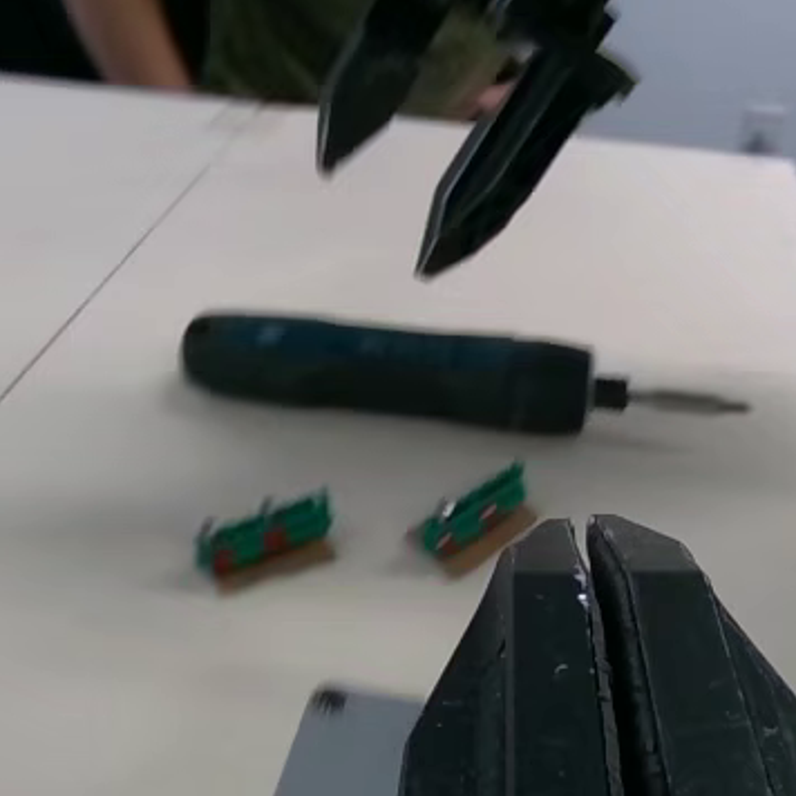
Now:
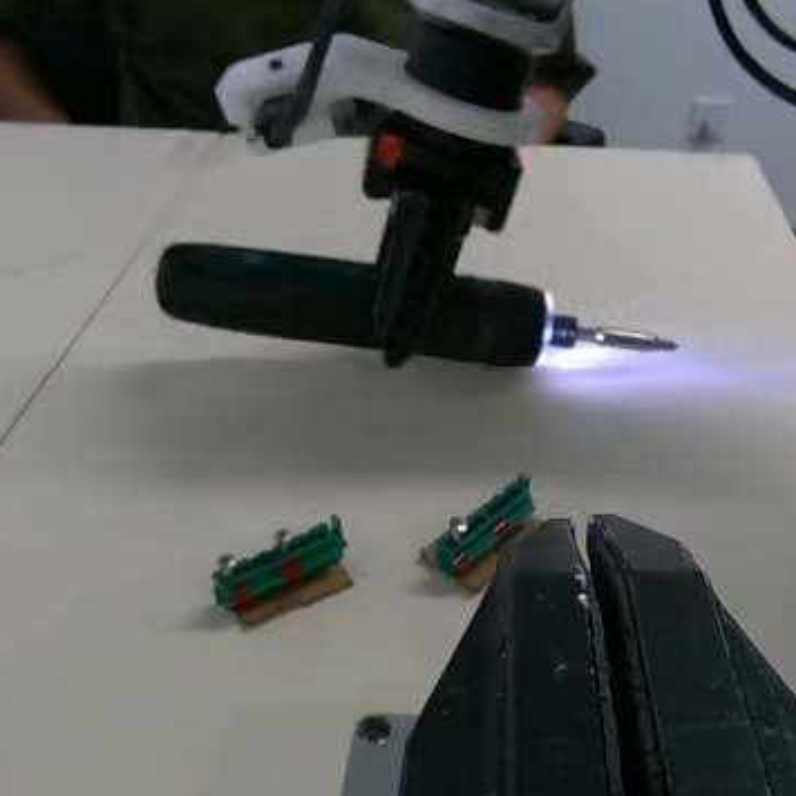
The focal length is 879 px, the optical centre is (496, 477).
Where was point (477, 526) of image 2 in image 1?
[465, 509]
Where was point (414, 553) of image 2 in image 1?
[401, 531]
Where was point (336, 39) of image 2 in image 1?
moved
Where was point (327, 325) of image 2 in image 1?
moved
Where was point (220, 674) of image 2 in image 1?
[191, 637]
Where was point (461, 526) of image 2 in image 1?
[449, 508]
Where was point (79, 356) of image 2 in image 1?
[92, 314]
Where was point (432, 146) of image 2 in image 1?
moved
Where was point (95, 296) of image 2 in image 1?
[115, 256]
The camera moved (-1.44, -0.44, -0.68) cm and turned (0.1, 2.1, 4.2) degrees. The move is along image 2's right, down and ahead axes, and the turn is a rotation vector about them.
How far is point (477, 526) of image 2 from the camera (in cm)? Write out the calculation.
In image 1: (465, 509)
Lens distortion: small
Corrected for the turn = (465, 509) rotated by (-0.1, -2.1, -4.2) degrees = (435, 514)
Parallax in x = 435 - 477 = -42 px
Pixels from centre = 435 - 496 = -61 px
Depth = (focal length * move right - pixels from centre * move ahead) / parallax = (879 * (-1.44) - (-61) * (-0.68)) / (-42) = (-1265.76 - 41.48) / (-42) = -1307.24 / (-42) = 31.1 cm
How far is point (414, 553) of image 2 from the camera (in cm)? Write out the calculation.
In image 1: (401, 531)
Lens distortion: small
Corrected for the turn = (401, 531) rotated by (-0.1, -2.1, -4.2) degrees = (373, 541)
Parallax in x = 373 - 414 = -41 px
Pixels from centre = 373 - 496 = -123 px
Depth = (focal length * move right - pixels from centre * move ahead) / parallax = (879 * (-1.44) - (-123) * (-0.68)) / (-41) = (-1265.76 - 83.64) / (-41) = -1349.4 / (-41) = 32.9 cm
